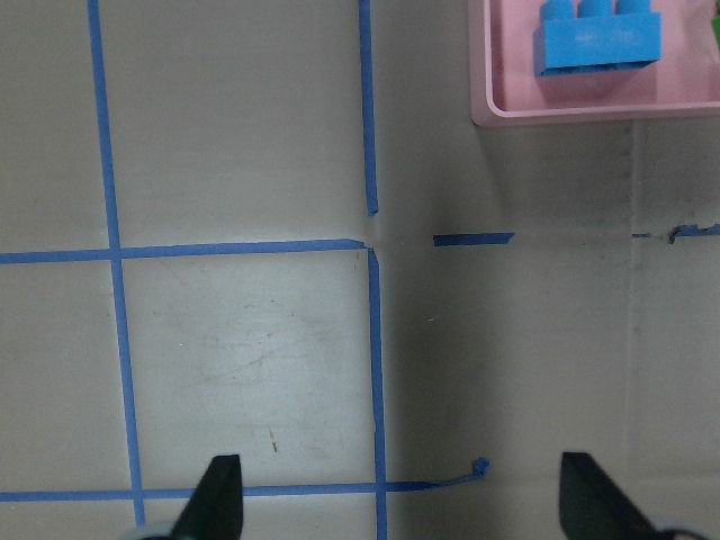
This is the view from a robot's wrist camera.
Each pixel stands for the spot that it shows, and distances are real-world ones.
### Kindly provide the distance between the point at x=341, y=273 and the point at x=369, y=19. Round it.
23 cm

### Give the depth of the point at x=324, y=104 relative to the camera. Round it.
The point at x=324, y=104 sits about 47 cm away.

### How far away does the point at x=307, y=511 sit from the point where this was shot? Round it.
52 cm, roughly.

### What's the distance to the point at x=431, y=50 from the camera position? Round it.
Approximately 46 cm.

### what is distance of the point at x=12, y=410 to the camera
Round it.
Maybe 50 cm.

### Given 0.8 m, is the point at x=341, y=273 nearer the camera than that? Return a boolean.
true

